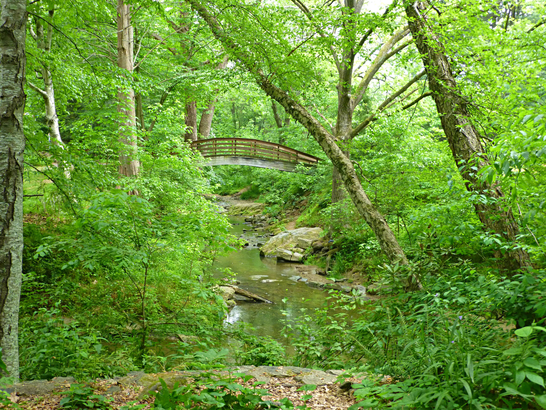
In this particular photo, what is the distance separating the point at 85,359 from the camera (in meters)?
2.70

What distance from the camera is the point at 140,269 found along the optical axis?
151 inches

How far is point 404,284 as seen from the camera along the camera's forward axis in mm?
3432

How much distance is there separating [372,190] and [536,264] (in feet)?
9.57

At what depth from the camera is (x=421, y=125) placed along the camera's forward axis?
634 inches

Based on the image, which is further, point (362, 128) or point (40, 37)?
point (362, 128)

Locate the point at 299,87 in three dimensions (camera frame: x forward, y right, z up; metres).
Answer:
(5.89, 0.45, 2.04)

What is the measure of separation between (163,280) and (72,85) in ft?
12.4

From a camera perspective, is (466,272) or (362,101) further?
(362,101)

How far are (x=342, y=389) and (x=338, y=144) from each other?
4.23 meters

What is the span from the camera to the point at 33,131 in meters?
3.44

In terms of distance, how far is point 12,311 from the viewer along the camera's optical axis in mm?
2438

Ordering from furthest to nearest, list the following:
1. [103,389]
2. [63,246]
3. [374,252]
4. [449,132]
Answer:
1. [374,252]
2. [449,132]
3. [63,246]
4. [103,389]

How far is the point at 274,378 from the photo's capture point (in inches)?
108

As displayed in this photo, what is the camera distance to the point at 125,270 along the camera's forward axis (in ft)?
10.2

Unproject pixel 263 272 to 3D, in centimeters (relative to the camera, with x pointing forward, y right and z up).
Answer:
(1027, -29, -205)

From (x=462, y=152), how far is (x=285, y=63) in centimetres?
294

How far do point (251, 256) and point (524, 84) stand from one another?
9125mm

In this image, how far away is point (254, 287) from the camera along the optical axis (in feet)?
28.8

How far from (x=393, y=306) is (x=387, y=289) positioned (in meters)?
0.33

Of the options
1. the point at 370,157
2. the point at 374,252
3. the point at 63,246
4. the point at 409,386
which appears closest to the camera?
the point at 409,386

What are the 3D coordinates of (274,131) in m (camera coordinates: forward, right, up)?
(26.56, 0.14, 5.71)

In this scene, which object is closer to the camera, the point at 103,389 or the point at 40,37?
the point at 103,389
